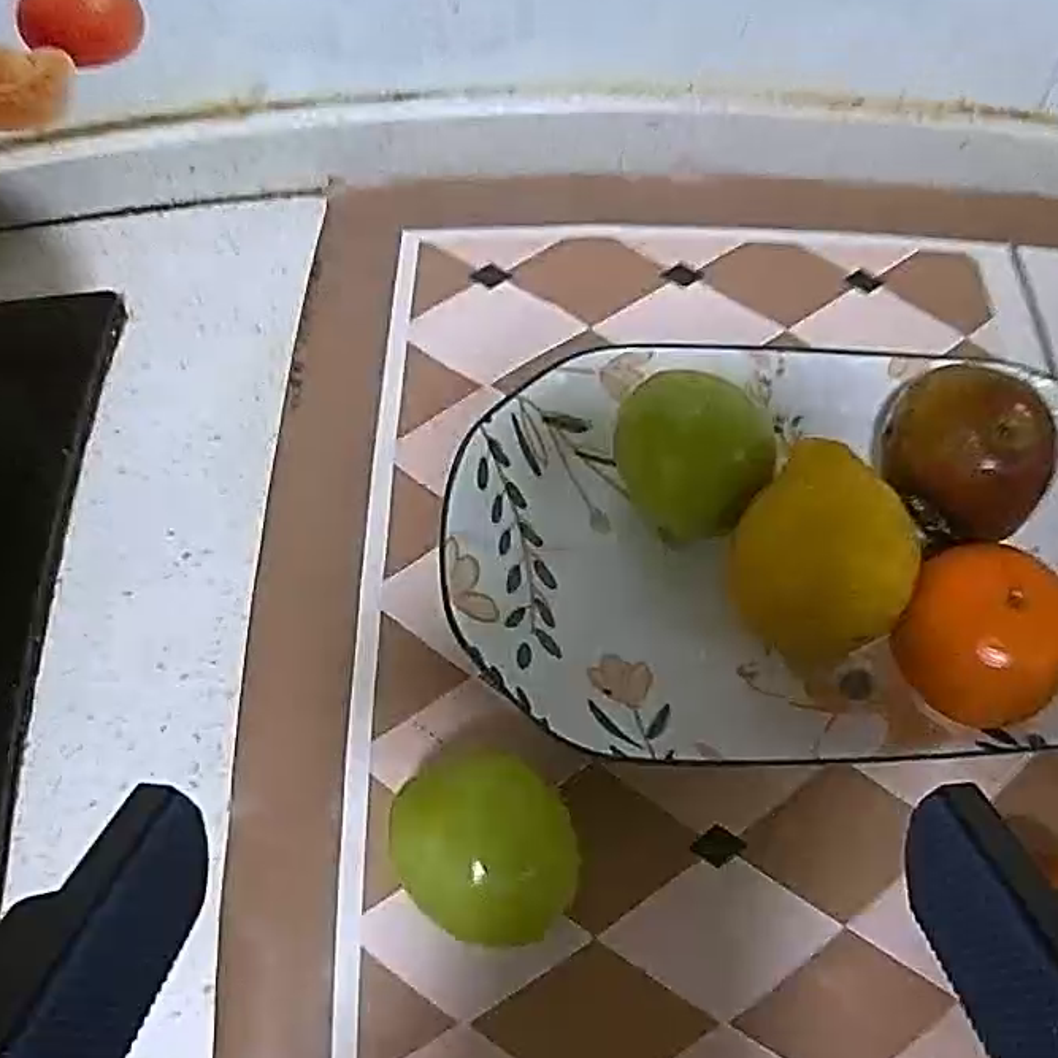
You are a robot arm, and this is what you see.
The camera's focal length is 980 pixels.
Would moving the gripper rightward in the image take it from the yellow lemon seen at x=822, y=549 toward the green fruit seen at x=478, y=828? no
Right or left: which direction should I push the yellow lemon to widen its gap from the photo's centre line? right
